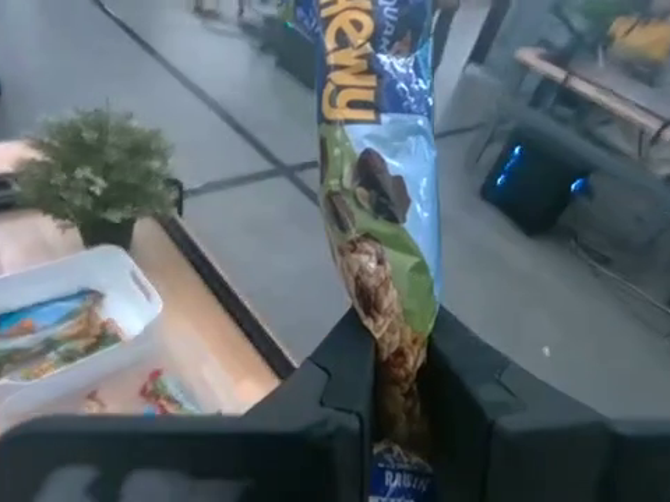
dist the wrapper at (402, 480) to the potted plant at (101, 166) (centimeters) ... 57.5
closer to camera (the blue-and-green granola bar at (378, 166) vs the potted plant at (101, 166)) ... blue-and-green granola bar
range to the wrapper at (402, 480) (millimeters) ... 83
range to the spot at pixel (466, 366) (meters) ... 0.071
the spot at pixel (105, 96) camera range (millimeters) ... 2726
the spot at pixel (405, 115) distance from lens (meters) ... 0.085
